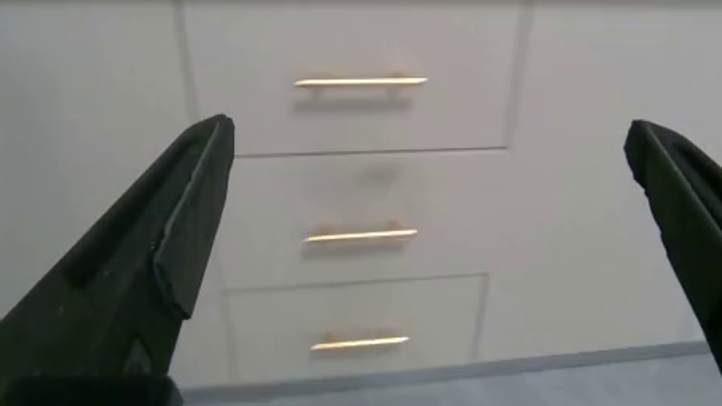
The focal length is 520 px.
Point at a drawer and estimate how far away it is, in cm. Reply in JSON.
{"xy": [276, 35], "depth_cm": 56.5}
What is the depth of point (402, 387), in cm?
95.2
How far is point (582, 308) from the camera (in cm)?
84.9
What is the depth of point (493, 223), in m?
0.736
